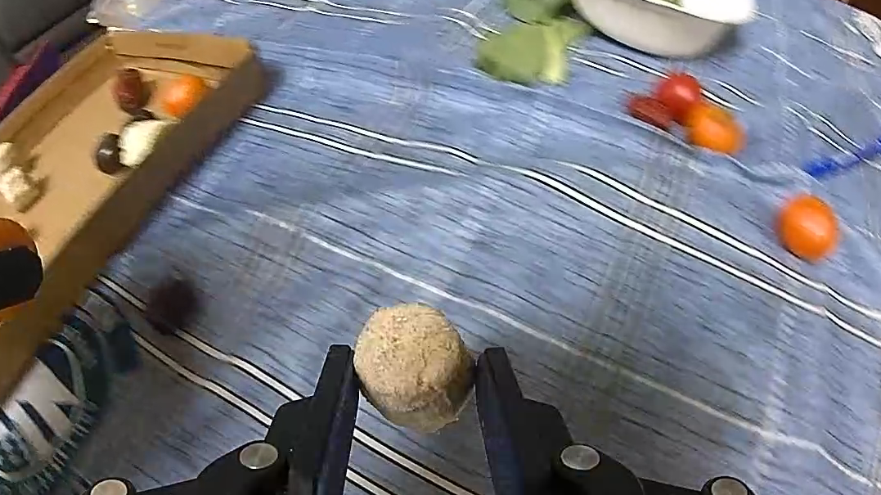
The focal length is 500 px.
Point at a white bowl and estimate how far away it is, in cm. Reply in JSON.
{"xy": [705, 29], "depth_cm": 26.3}
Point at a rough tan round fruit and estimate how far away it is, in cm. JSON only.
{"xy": [415, 380], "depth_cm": 10.5}
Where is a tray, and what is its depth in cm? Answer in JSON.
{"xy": [224, 92], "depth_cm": 28.3}
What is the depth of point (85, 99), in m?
0.368
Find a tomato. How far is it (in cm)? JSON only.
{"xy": [678, 92], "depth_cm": 25.0}
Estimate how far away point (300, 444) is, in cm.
8.2
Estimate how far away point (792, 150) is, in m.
0.235
